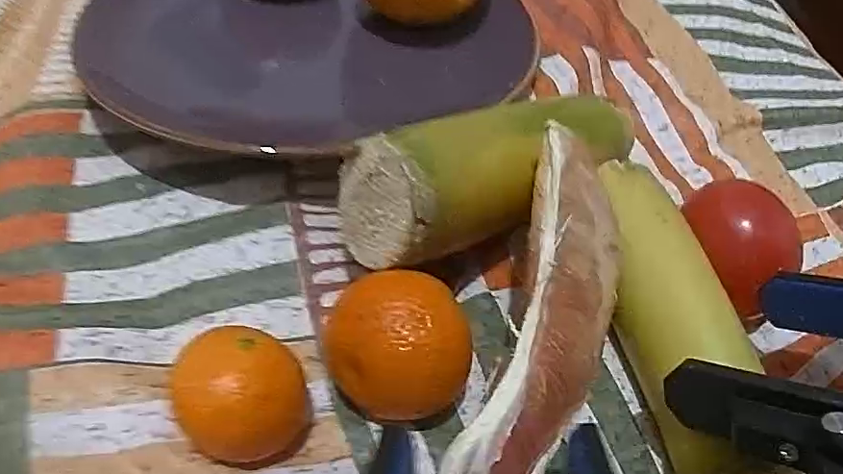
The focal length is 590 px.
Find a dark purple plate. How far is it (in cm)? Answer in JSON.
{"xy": [184, 52], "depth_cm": 19.7}
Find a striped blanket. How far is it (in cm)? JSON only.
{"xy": [8, 361], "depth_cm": 11.9}
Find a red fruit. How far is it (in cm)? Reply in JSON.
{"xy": [750, 235], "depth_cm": 17.7}
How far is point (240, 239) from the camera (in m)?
0.166
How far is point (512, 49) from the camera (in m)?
0.227
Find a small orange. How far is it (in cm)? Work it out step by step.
Location: (397, 335)
Edge pixels: (383, 271), (413, 420)
Span in pixels = sqrt((413 - 383)^2 + (420 - 271)^2) = 152 px
Real span: about 3.6 cm
Depth = focal length * real span / span in pixels = 590 * 3.6 / 152 = 14.0 cm
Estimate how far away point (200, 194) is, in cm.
17.2
